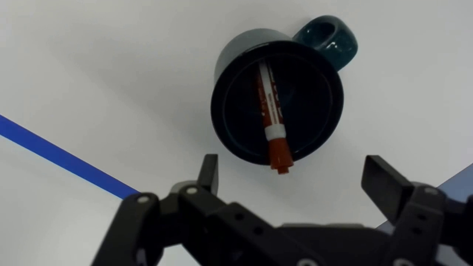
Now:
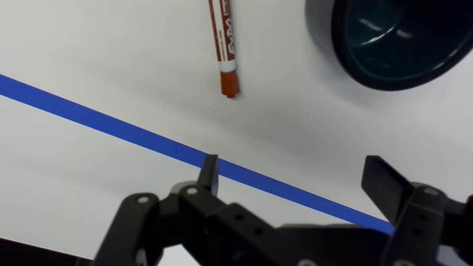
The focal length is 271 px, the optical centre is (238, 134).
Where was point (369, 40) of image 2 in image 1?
hidden
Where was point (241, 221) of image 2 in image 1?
on the gripper
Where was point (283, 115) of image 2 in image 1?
[186, 153]
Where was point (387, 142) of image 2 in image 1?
[272, 194]
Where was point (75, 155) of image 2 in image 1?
out of view
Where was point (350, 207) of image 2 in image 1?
hidden
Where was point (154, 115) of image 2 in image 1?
[55, 127]
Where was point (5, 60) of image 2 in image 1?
out of view
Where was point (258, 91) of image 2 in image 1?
[165, 128]
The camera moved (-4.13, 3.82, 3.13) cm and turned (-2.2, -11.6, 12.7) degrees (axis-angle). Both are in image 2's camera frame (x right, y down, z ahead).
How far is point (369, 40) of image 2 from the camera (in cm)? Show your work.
In image 1: hidden, so can't triangulate
Depth ≈ 24.8 cm
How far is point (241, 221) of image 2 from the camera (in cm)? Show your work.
In image 1: it moves with the camera, so can't triangulate
Depth ≈ 8.9 cm
